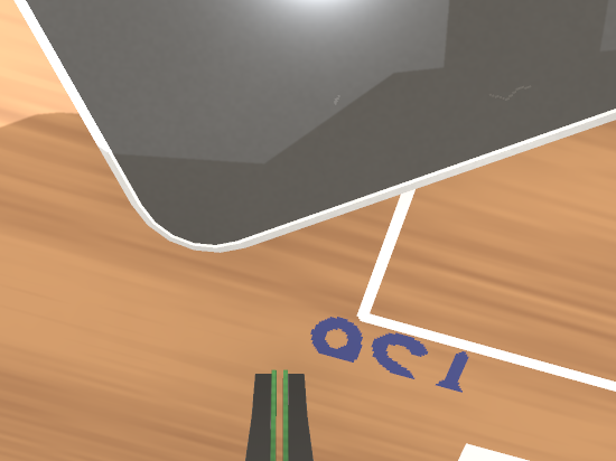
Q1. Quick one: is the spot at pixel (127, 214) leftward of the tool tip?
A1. yes

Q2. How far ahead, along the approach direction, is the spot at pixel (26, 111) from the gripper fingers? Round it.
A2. Projected onto the approach axis, the distance from the fingertips to the spot at pixel (26, 111) comes to 0.01 metres.

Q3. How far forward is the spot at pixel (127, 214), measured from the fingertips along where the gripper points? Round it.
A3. Along the tool axis, the spot at pixel (127, 214) sits beyond the tool tip by 0.01 metres.

